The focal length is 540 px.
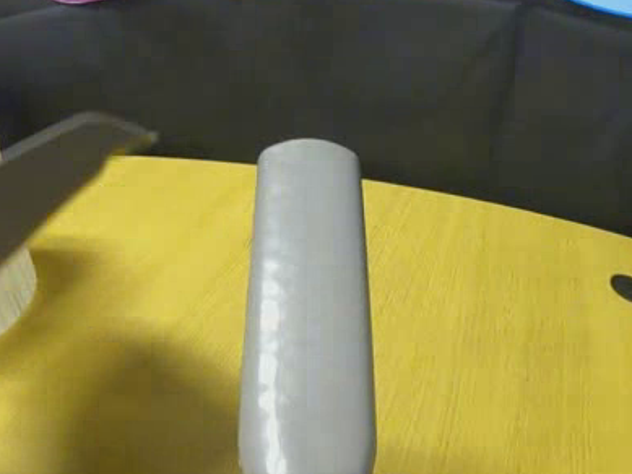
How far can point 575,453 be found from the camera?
0.955 ft

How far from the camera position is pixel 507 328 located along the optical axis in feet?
1.32

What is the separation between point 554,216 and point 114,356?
0.54 metres

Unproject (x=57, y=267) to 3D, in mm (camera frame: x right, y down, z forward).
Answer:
(-263, 19, 512)

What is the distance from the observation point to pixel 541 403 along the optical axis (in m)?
0.33

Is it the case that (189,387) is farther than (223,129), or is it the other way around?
(223,129)

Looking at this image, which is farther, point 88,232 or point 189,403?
point 88,232

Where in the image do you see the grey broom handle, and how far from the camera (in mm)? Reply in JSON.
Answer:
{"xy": [304, 372], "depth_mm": 110}

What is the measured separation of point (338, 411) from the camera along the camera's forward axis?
105 mm

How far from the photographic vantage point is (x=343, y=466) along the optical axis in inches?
3.85

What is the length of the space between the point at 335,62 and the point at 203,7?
18.0 cm

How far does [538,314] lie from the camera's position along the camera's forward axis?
42.1 cm

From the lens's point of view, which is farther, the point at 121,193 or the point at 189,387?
the point at 121,193

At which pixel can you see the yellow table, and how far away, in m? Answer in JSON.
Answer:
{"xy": [536, 455], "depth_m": 0.291}

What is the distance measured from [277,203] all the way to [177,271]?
1.199ft

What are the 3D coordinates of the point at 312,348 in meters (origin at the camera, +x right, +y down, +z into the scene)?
(-0.001, 0.027, 0.114)

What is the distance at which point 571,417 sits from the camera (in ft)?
1.04

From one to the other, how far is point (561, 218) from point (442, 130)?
7.54 inches

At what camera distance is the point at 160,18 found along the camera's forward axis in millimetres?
633
